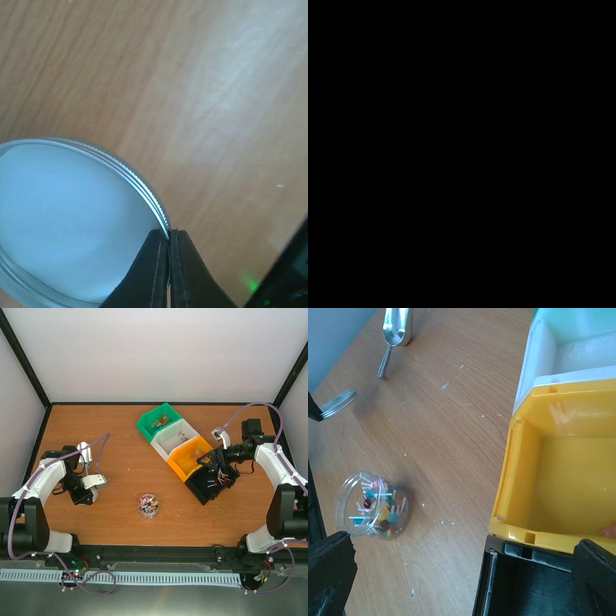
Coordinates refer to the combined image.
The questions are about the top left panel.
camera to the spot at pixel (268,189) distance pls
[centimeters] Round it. 18 cm
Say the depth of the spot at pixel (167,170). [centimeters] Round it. 16 cm
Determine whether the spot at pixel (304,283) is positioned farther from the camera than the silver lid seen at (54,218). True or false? True
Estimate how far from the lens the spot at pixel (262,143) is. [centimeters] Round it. 17 cm
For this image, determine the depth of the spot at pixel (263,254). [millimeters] 197 mm
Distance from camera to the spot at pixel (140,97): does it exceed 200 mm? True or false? False
